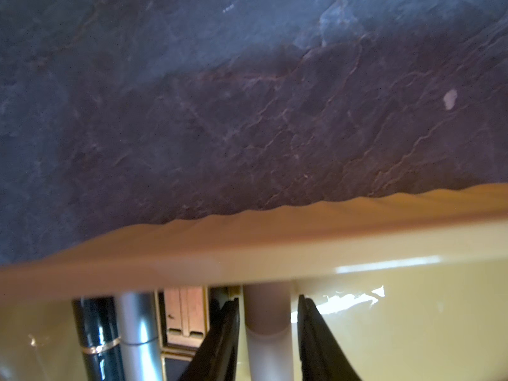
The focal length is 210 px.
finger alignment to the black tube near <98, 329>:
left 7.1 cm, down 0.1 cm
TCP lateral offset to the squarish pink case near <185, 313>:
left 3.2 cm
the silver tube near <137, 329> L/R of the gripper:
left
